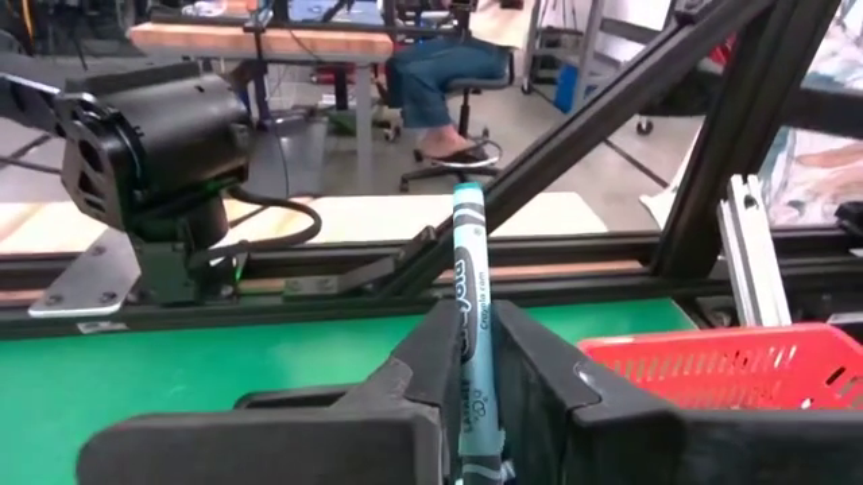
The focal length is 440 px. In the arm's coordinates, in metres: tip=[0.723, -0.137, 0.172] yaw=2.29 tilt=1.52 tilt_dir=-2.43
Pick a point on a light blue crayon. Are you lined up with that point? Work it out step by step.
Light blue crayon: at (467, 310)
Where the gripper would land, going straight down: (475, 322)
Offset right in the picture ≈ -0.003 m
Offset up in the picture ≈ -0.007 m (measured in the arm's xy plane; from this camera angle, the point appears above the landing spot)
Picture right, in the arm's axes = (cos(yaw), sin(yaw)) = (cos(2.29), sin(2.29)) = (-0.659, 0.752)
Picture up, in the arm's axes = (-sin(yaw), cos(yaw)) = (-0.752, -0.659)
Move = offset right × picture right + offset up × picture up = -0.003 × (-0.659, 0.752) + (-0.007) × (-0.752, -0.659) = (0.007, 0.002) m
New position = tip + move = (0.723, -0.137) + (0.007, 0.002) = (0.730, -0.135) m
Length of the move = √(0.007² + 0.002²) = 0.007 m
Lined up (within 0.02 m)? 0.007 < 0.02, so yes
